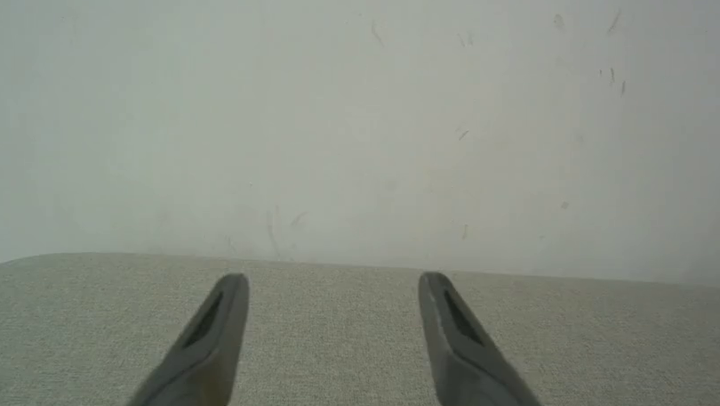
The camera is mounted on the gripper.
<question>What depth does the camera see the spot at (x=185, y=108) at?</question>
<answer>Roughly 54.9 centimetres.</answer>
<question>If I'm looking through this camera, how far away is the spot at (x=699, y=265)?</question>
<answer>61.8 centimetres from the camera.</answer>
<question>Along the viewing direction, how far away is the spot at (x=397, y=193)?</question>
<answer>That's 58.6 centimetres.</answer>
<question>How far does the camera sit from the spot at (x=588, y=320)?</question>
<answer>Somewhere near 38.2 centimetres.</answer>
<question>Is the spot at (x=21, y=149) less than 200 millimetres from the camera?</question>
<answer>no</answer>
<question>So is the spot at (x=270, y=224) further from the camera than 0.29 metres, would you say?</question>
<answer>yes</answer>
